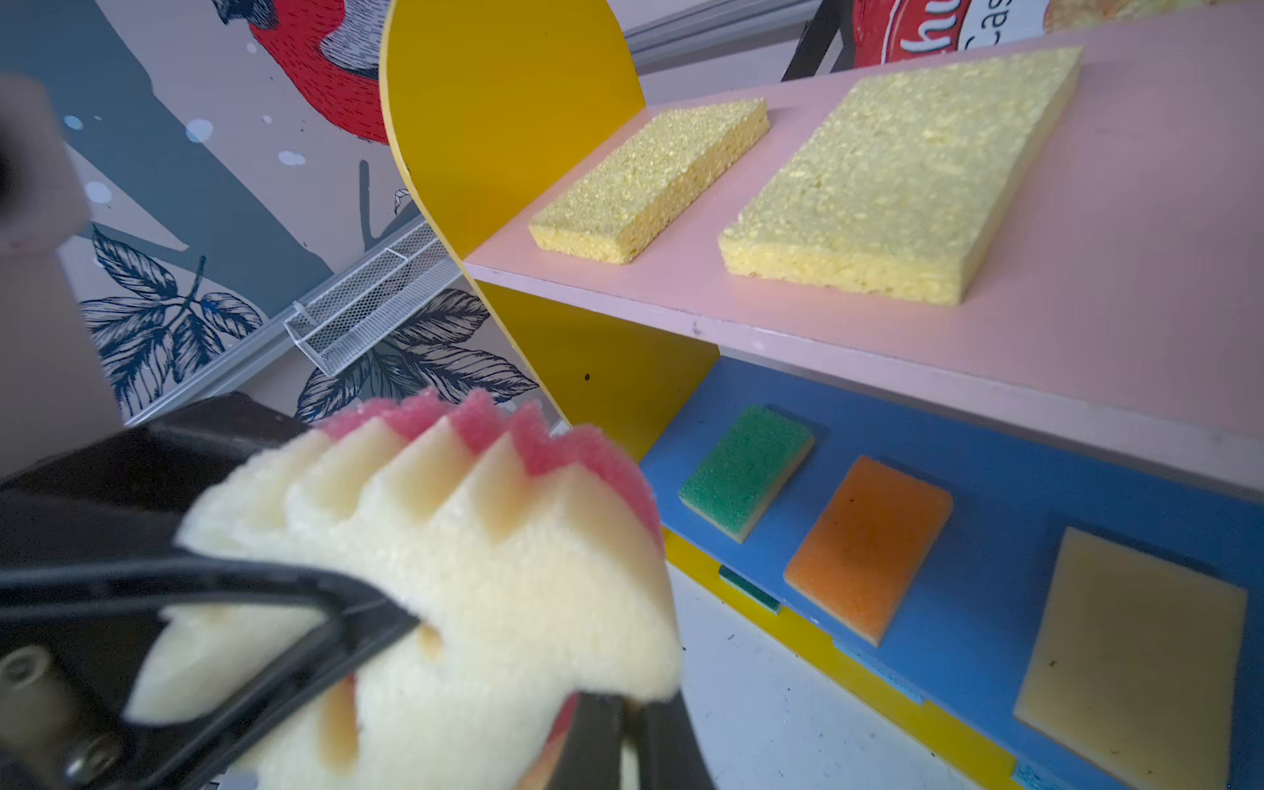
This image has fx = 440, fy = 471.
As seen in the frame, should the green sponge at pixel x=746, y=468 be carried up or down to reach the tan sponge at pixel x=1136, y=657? down
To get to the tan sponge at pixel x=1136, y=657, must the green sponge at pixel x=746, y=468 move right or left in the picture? right
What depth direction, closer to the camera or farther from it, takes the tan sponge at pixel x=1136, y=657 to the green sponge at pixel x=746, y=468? farther
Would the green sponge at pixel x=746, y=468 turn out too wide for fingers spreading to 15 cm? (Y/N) N
